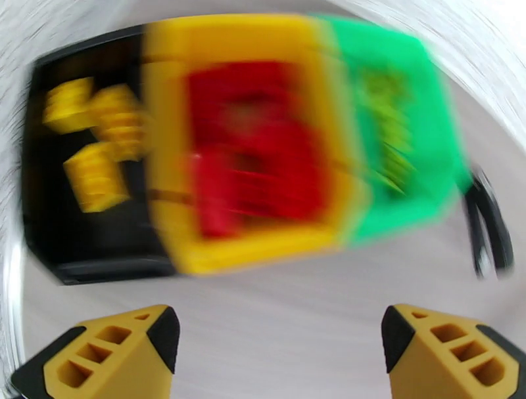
With the gripper as reference, the black bin at (x=92, y=243) sits to the left.
The horizontal offset in the image from the tool tip to the yellow bin at (x=250, y=253) is 0.016 m to the left.
Centering the tool tip on the green bin at (x=407, y=204) calls for a sideways translation of 0.123 m to the right.
The remaining forward travel before the fingers are even with the green bin at (x=407, y=204) is 0.139 m.
